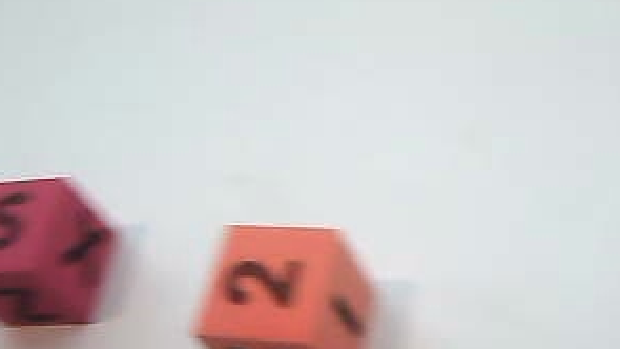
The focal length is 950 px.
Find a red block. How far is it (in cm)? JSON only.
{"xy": [32, 251], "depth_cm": 41.9}
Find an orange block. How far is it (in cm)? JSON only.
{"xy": [288, 308], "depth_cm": 36.3}
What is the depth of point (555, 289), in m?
0.392
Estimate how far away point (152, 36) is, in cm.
58.3
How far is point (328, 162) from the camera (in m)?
0.474
